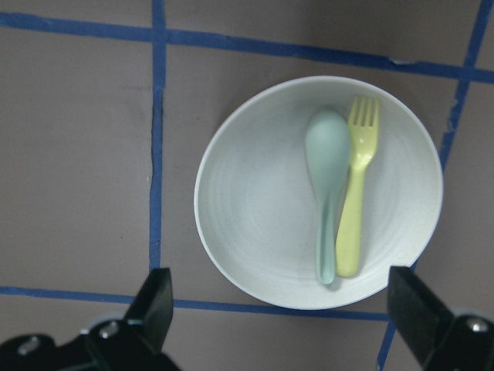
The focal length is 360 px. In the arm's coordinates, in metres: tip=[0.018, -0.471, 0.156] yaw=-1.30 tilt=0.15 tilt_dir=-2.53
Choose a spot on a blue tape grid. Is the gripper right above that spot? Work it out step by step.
Blue tape grid: pixel (157, 35)
Going straight down, the gripper lands at: (261, 169)
Offset right in the picture ≈ -0.074 m
Offset up in the picture ≈ 0.106 m
Picture right, in the arm's axes = (cos(yaw), sin(yaw)) = (cos(-1.30), sin(-1.30)) = (0.267, -0.964)
Picture up, in the arm's axes = (-sin(yaw), cos(yaw)) = (0.964, 0.267)
Move = offset right · picture right + offset up · picture up = -0.074 · (0.267, -0.964) + 0.106 · (0.964, 0.267) = (0.082, 0.100) m
Target = tip + move = (0.018, -0.471) + (0.082, 0.100) = (0.100, -0.371) m
Distance to move = √(0.082² + 0.100²) = 0.129 m
Lined up (within 0.02 m)? 0.129 ≥ 0.02, so no
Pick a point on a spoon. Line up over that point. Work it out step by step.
Spoon: pixel (328, 142)
Going straight down, the gripper lands at: (261, 169)
Offset right in the picture ≈ 0.052 m
Offset up in the picture ≈ 0.025 m
Picture right, in the arm's axes = (cos(yaw), sin(yaw)) = (cos(-1.30), sin(-1.30)) = (0.267, -0.964)
Picture up, in the arm's axes = (-sin(yaw), cos(yaw)) = (0.964, 0.267)
Move = offset right · picture right + offset up · picture up = 0.052 · (0.267, -0.964) + 0.025 · (0.964, 0.267) = (0.038, -0.043) m
Target = tip + move = (0.018, -0.471) + (0.038, -0.043) = (0.056, -0.514) m
Distance to move = √(0.038² + (-0.043)²) = 0.057 m
Already lined up (within 0.02 m)? 0.057 ≥ 0.02, so no
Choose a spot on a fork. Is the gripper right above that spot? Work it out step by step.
Fork: pixel (364, 112)
Going straight down, the gripper lands at: (261, 169)
Offset right in the picture ≈ 0.079 m
Offset up in the picture ≈ 0.046 m
Picture right, in the arm's axes = (cos(yaw), sin(yaw)) = (cos(-1.30), sin(-1.30)) = (0.267, -0.964)
Picture up, in the arm's axes = (-sin(yaw), cos(yaw)) = (0.964, 0.267)
Move = offset right · picture right + offset up · picture up = 0.079 · (0.267, -0.964) + 0.046 · (0.964, 0.267) = (0.065, -0.064) m
Target = tip + move = (0.018, -0.471) + (0.065, -0.064) = (0.083, -0.535) m
Distance to move = √(0.065² + (-0.064)²) = 0.091 m
Lined up (within 0.02 m)? 0.091 ≥ 0.02, so no
